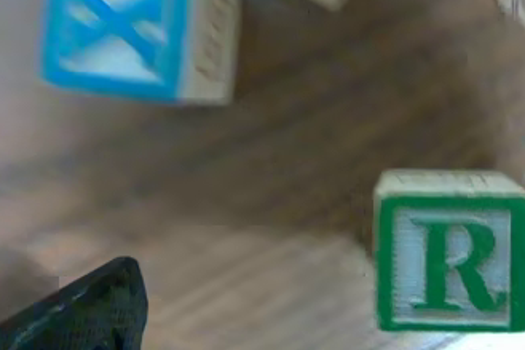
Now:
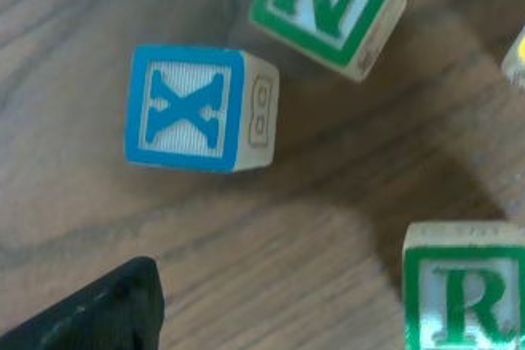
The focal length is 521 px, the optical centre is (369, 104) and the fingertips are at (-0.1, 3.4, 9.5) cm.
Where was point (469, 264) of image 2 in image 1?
[454, 217]
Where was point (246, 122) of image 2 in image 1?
[193, 42]
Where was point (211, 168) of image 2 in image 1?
[150, 96]
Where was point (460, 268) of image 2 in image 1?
[443, 221]
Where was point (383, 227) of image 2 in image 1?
[356, 174]
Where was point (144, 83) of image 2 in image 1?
out of view
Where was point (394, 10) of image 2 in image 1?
out of view
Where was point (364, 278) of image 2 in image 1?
[332, 231]
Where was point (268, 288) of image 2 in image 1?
[221, 241]
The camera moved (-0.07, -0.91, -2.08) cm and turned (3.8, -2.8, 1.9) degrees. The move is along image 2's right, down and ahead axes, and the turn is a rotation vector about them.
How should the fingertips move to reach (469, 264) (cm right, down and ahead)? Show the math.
In image 1: (454, 217)
Lens distortion: small
Corrected for the turn = (454, 217) rotated by (-3.8, 2.8, -1.9) degrees = (486, 252)
Shift in x = 486 - 469 = 17 px
Pixels from centre = 486 - 369 = 117 px
Depth = (focal length * move right - pixels from centre * move ahead) / shift = (521 * (-0.07) - 117 * (-2.08)) / 17 = (-36.47 - (-243.36)) / 17 = 206.89 / 17 = 12.2 cm
Right of the camera = (x - centre x) * depth / focal length = (469 - 369) * 12.2 / 521 = 2.3 cm
Down from the camera = (y - centre y) * depth / focal length = (264 - 104) * 12.2 / 521 = 3.7 cm
From the fingertips = (right, down, depth) - fingertips = (2.3, 3.7, 12.2) - (-0.1, 3.4, 9.5) = (2.4, 0.3, 2.7) cm
Between the fingers? no
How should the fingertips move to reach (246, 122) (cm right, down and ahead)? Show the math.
In image 1: (193, 42)
Lens distortion: small
Corrected for the turn = (193, 42) rotated by (-3.8, 2.8, -1.9) degrees = (220, 83)
Shift in y = 83 - 122 = -39 px
Pixels from centre = 83 - 104 = -21 px
Depth = (focal length * move down - pixels from centre * move ahead) / shift = (521 * (-0.91) - (-21) * (-2.08)) / (-39) = (-474.11 - 43.68) / (-39) = -517.79 / (-39) = 13.3 cm
Right of the camera = (x - centre x) * depth / focal length = (246 - 369) * 13.3 / 521 = -3.1 cm
Down from the camera = (y - centre y) * depth / focal length = (122 - 104) * 13.3 / 521 = 0.5 cm
From the fingertips = (right, down, depth) - fingertips = (-3.1, 0.5, 13.3) - (-0.1, 3.4, 9.5) = (-3.0, -2.9, 3.8) cm
Between the fingers? no
